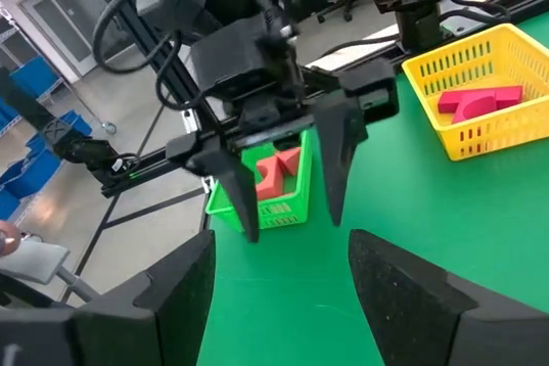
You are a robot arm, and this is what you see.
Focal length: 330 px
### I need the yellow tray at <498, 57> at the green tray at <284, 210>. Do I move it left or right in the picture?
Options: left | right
left

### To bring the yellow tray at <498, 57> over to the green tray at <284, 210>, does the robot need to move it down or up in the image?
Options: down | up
down

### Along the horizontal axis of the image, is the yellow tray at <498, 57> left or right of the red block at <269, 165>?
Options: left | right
right

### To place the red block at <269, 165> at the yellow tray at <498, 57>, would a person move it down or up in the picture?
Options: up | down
up

